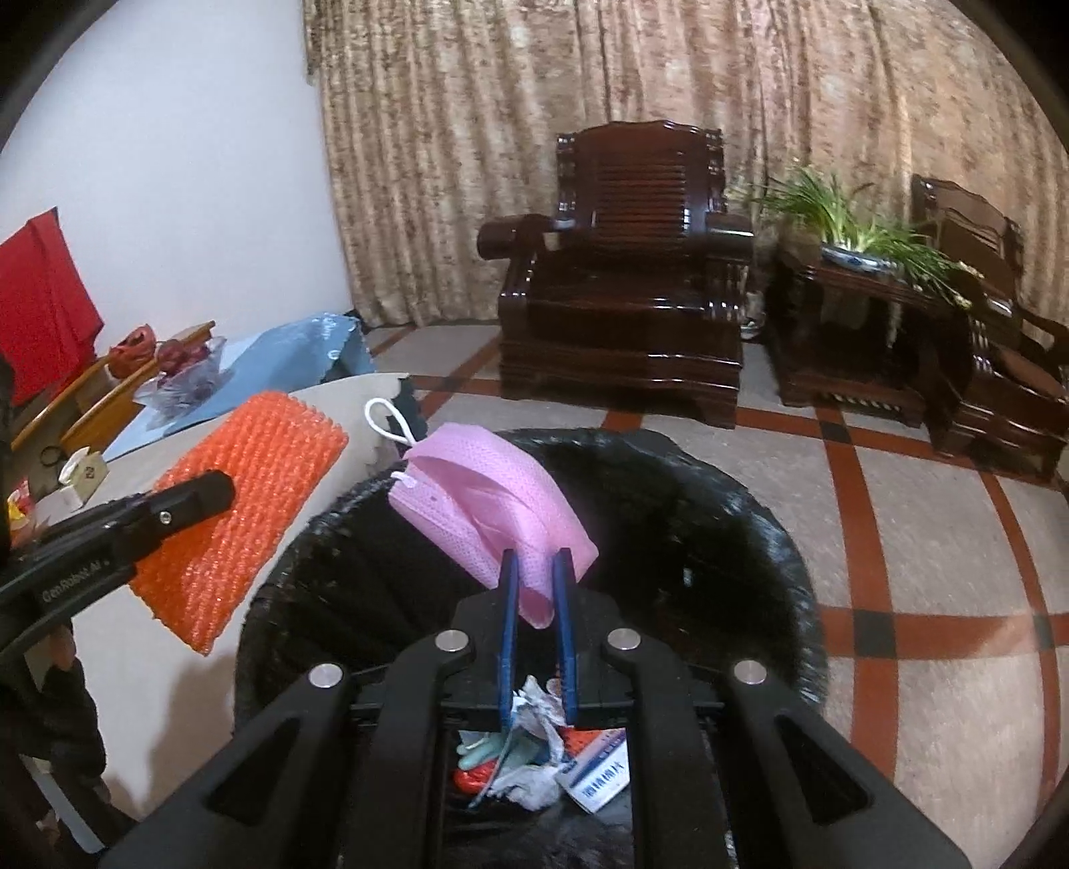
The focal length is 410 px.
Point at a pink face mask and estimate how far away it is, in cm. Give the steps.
Position in the image: (482, 502)
Opposite edges: (457, 563), (541, 465)
Size in pixels = sqrt((541 - 457)^2 + (563 - 465)^2) = 129 px
True size: about 4.4 cm
Depth = focal length * true size / size in pixels = 410 * 4.4 / 129 = 14.0 cm
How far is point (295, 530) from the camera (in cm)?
32.0
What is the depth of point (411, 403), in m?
0.612
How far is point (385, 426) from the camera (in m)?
0.525
